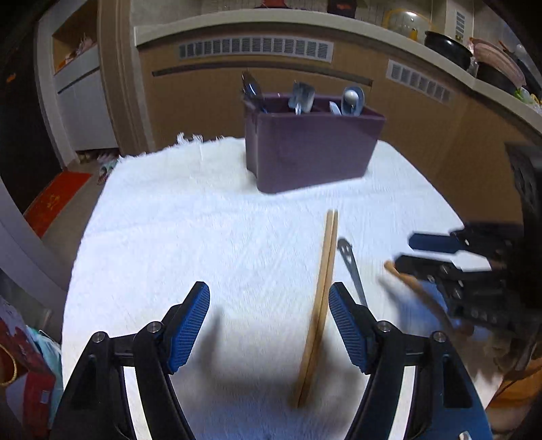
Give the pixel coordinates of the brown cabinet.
<210, 102>

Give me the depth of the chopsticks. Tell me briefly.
Depth: 169 millimeters.

